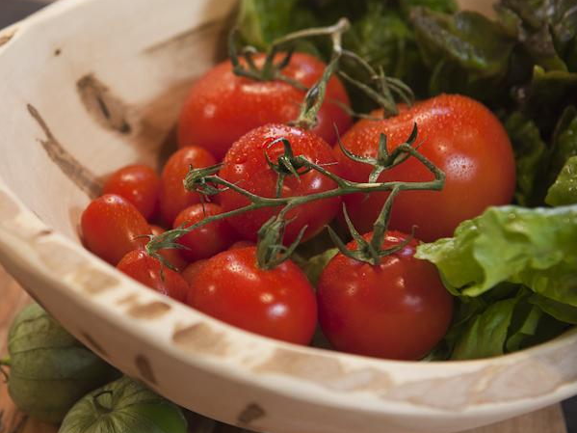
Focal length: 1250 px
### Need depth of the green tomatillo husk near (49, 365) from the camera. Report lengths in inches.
Approximately 18.9 in

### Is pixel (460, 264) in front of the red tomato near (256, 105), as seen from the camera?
Yes

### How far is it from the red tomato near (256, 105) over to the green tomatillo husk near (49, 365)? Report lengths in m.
Approximately 0.135 m

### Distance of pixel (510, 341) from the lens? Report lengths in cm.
Approximately 44.4 cm

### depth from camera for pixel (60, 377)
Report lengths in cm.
Approximately 47.9 cm

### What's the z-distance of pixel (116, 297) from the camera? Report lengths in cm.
Approximately 39.1 cm

